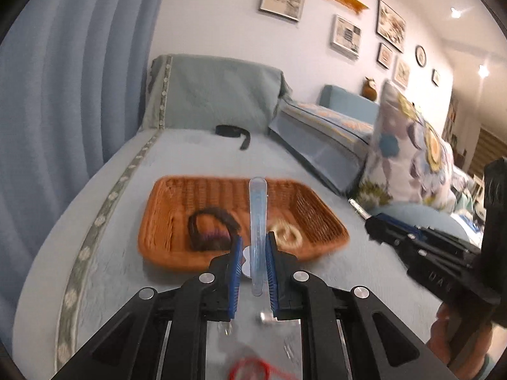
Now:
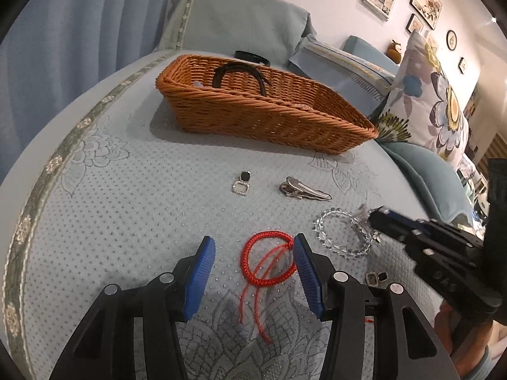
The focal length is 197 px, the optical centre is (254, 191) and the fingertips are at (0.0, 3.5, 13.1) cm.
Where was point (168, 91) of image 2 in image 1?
[148, 258]
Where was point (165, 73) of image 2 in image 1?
[144, 228]
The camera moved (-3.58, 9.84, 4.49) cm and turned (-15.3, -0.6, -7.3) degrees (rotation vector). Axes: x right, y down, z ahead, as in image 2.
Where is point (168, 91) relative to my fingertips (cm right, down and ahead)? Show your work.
Match in image 1: (148, 258)
Lens distortion: too large to triangulate
Depth ≈ 14.7 cm
Right of the camera ≈ -7.6 cm
Down from the camera ≈ -8.9 cm
Offset = (right, down, depth) - fingertips = (-7.6, -8.9, 14.7) - (0.0, 3.5, 13.1) = (-7.6, -12.4, 1.6) cm
Between the fingers? no
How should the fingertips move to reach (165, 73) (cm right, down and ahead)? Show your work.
Match in image 1: (144, 228)
Lens distortion: too large to triangulate
Depth ≈ 16.6 cm
Right of the camera ≈ -9.5 cm
Down from the camera ≈ -12.5 cm
Offset = (right, down, depth) - fingertips = (-9.5, -12.5, 16.6) - (0.0, 3.5, 13.1) = (-9.5, -16.0, 3.5) cm
Between the fingers? no
